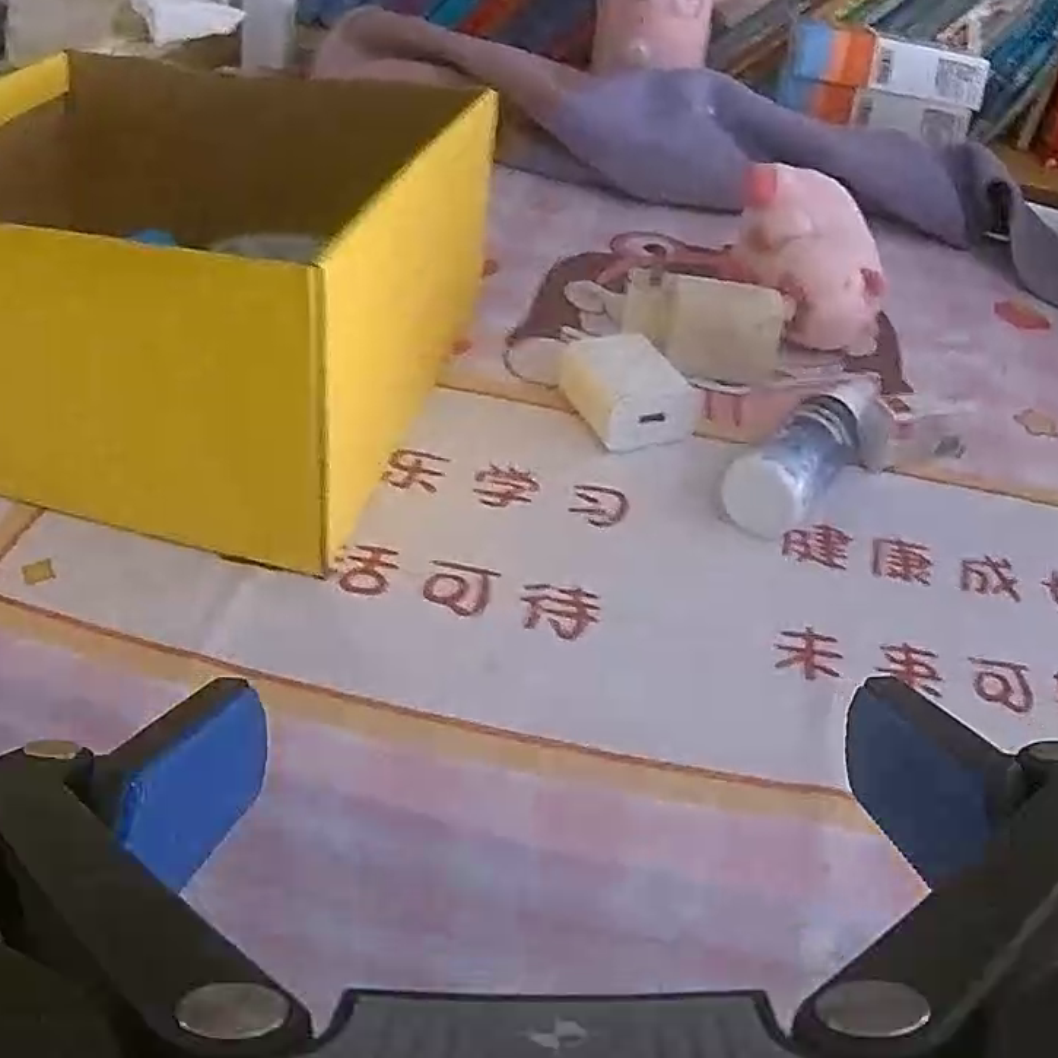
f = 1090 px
Would the horizontal pixel coordinate of the centre be larger than that of the pink pig toy?
no
If a card slides sideways across the lens and the pink pig toy is still visible after the white charger block seen at (628,394) is hidden, which side did the card come from, right or left?
left
Which piece, left or right, would the white charger block seen at (628,394) land in if the picture were sliced top to bottom at a point between the small bottle seen at (800,457) and the white charger block seen at (628,394)?
left
Does a rightward nudge carry the yellow cardboard box seen at (78,369) toward the centre or away from the centre of the image?
toward the centre
